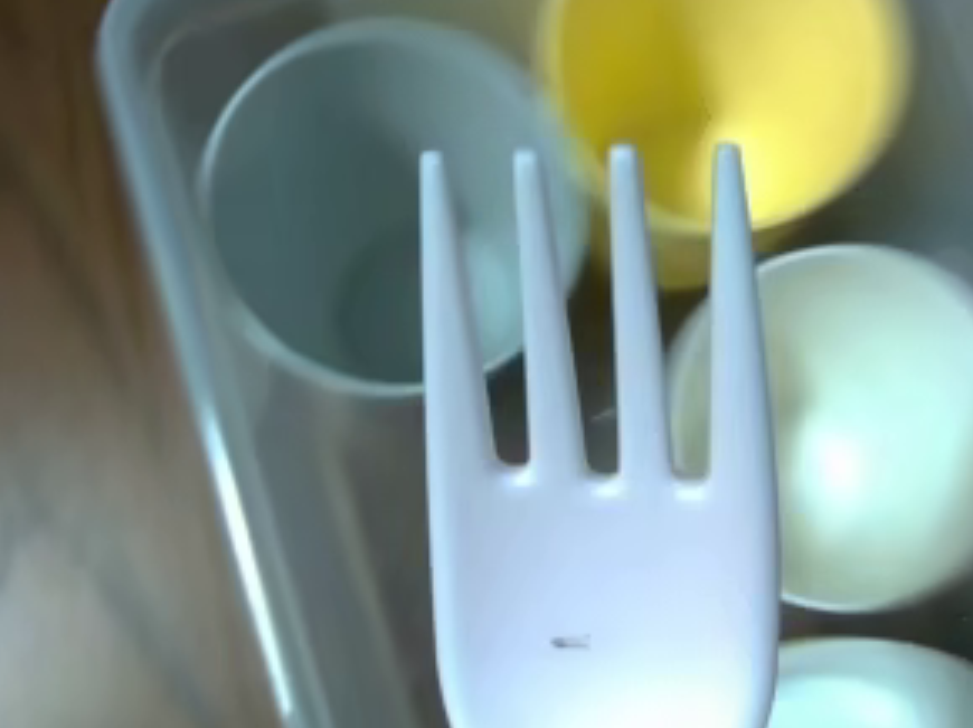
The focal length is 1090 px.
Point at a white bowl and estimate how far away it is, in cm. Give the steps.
Location: (900, 380)
Edge pixels: (889, 248), (917, 599)
Size in pixels = √((917 − 889)² + (599 − 248)²) = 352 px
Actual size ≈ 7.2 cm
Distance from the camera = focal length × actual size ÷ size in pixels = 1090 × 7.2 ÷ 352 = 22.3 cm
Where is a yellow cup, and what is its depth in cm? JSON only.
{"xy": [719, 25], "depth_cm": 23.9}
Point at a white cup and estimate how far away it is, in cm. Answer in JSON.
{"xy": [377, 92], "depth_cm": 23.1}
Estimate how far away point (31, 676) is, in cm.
29.1
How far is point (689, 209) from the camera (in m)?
0.241
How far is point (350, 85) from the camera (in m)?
0.227
